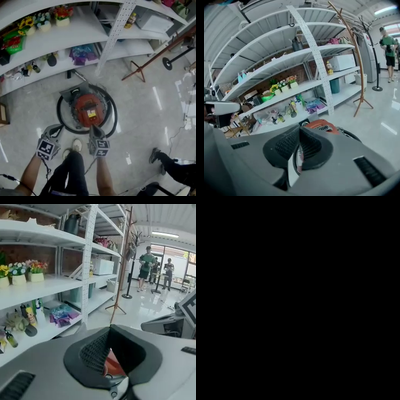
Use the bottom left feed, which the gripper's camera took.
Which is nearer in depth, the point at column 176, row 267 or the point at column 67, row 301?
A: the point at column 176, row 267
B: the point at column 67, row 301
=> B
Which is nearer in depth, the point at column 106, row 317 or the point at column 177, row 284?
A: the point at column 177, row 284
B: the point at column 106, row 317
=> B
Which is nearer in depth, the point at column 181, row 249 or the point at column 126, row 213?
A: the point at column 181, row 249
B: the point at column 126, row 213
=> B
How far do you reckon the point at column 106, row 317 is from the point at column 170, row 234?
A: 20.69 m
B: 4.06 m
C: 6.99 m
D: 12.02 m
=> B
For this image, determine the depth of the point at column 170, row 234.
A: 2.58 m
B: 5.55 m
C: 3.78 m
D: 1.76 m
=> D
